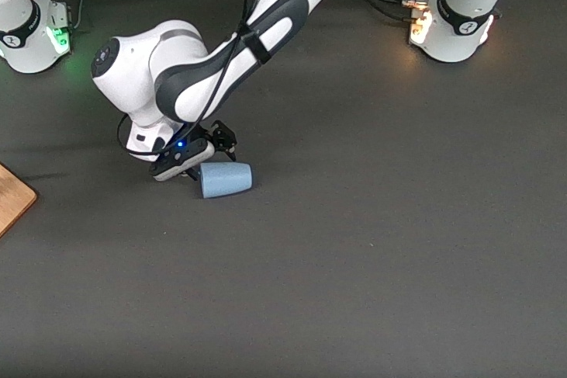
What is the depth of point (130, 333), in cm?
103.3
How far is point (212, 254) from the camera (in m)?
1.08
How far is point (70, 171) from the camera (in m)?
1.17
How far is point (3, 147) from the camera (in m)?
1.20
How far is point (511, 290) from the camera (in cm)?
102.7
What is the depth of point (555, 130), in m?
1.15
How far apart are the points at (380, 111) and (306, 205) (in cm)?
29.7
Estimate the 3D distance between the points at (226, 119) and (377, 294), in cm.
52.2
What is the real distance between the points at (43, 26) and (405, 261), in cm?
98.1
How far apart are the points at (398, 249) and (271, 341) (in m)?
0.33
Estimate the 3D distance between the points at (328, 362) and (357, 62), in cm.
71.6
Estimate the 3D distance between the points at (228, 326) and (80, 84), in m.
0.69
